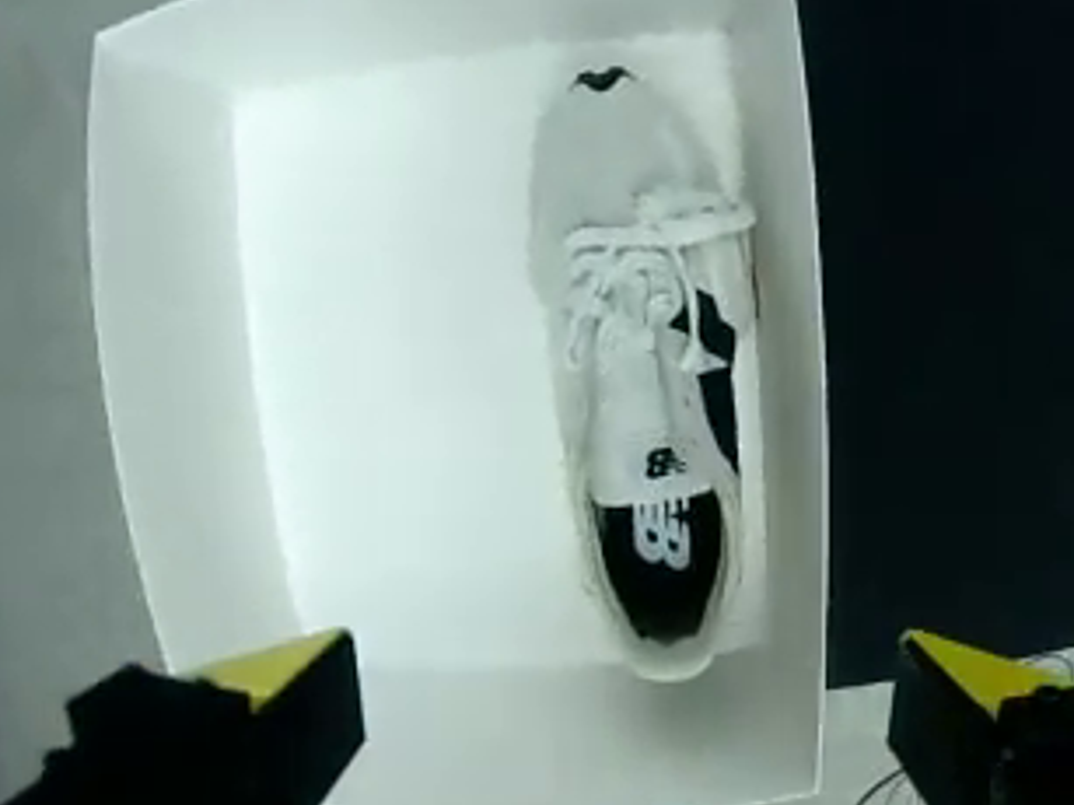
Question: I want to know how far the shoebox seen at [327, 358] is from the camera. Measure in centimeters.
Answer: Close to 40.3 cm.

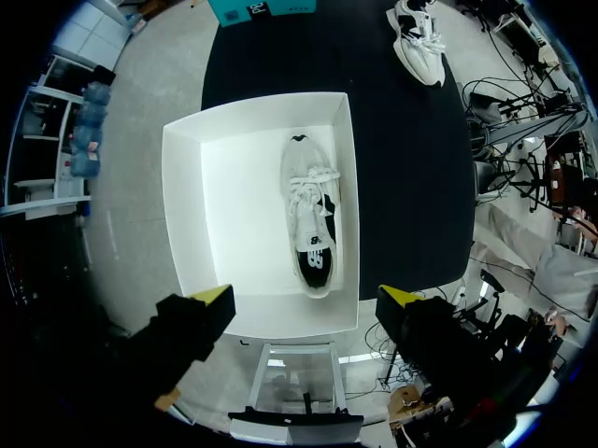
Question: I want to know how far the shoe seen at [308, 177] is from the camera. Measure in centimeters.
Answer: Close to 32.1 cm.

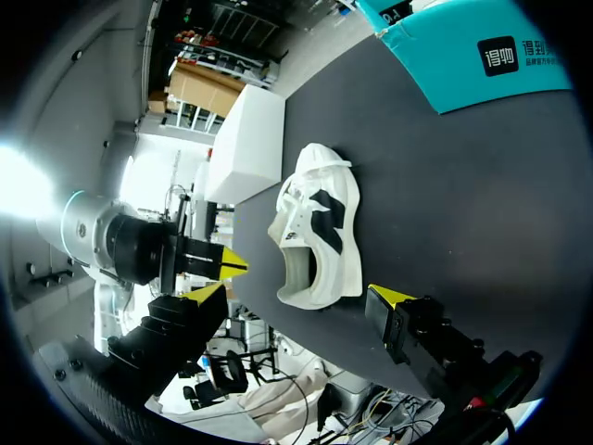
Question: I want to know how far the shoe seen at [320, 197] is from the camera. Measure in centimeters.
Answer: Close to 29.3 cm.

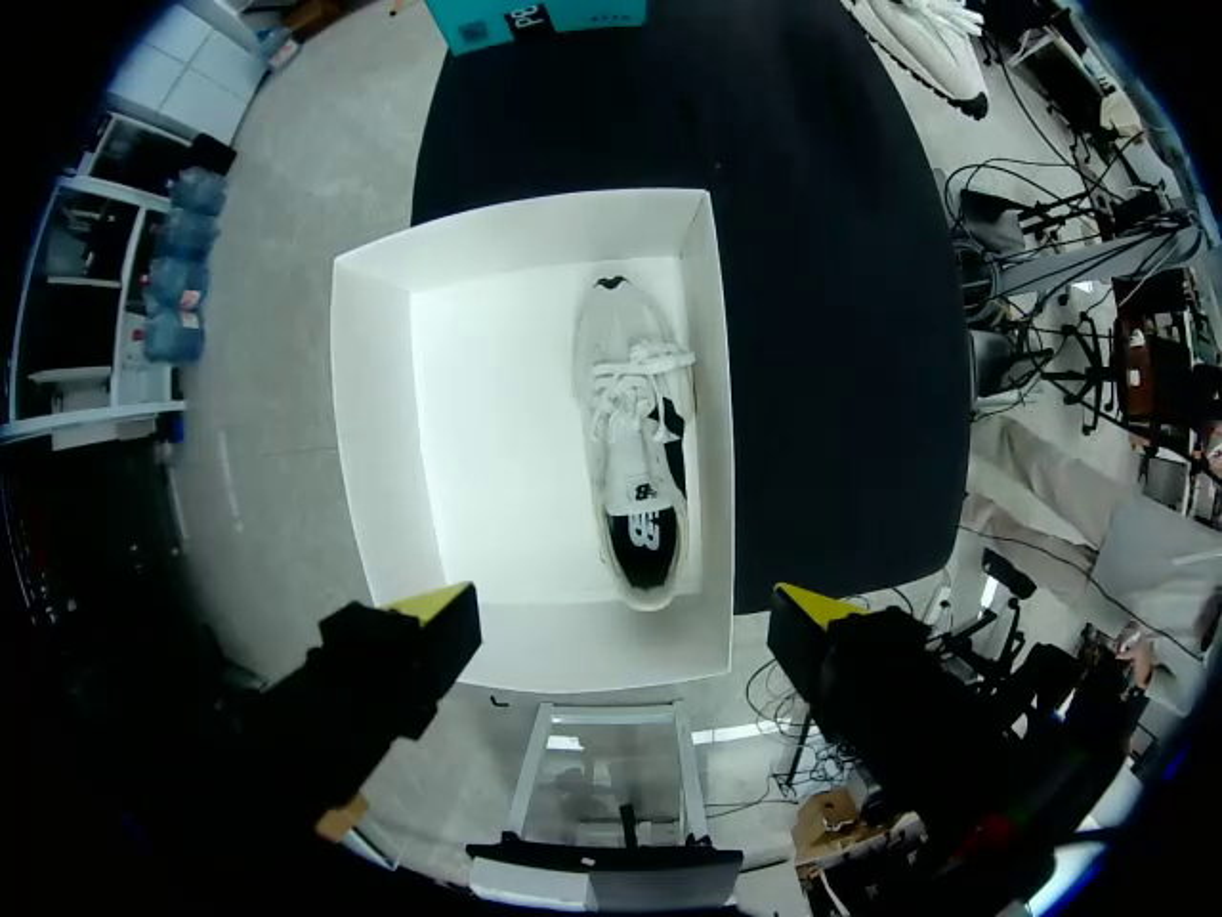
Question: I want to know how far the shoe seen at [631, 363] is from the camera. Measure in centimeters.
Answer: Close to 32.0 cm.

